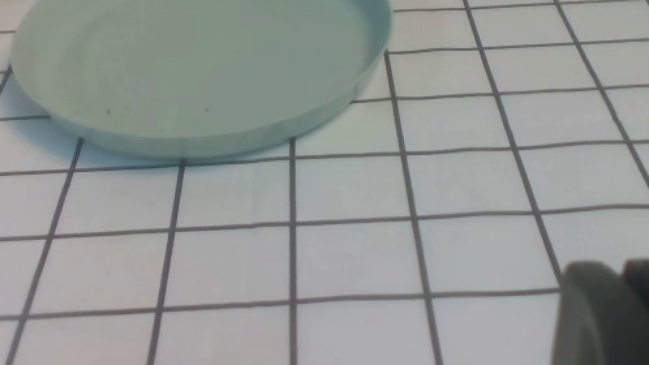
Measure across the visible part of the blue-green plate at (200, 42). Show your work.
Real size ≈ 19.2 cm
Opposite edges: (15, 80), (391, 17)
Size in pixels = sqrt((391 - 15)^2 + (80 - 17)^2) = 381 px
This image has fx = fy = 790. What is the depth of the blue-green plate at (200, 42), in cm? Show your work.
Depth = focal length * real size / size in pixels = 790 * 19.2 / 381 = 39.8 cm
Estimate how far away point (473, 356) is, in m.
0.280
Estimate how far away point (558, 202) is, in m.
0.335
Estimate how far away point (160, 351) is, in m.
0.285
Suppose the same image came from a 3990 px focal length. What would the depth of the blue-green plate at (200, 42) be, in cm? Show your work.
Depth = focal length * real size / size in pixels = 3990 * 19.2 / 381 = 201.1 cm
